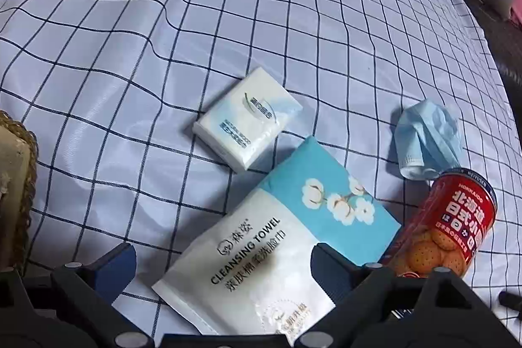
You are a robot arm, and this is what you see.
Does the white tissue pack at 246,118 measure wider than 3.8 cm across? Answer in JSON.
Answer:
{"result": true}
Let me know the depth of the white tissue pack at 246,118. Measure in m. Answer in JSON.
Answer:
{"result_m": 0.231}
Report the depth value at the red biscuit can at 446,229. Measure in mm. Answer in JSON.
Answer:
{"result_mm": 192}
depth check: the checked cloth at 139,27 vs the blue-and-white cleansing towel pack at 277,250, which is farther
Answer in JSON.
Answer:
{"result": "checked cloth"}
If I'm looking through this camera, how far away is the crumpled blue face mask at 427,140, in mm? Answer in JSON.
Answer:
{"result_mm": 257}
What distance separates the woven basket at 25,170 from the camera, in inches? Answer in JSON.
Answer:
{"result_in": 5.5}
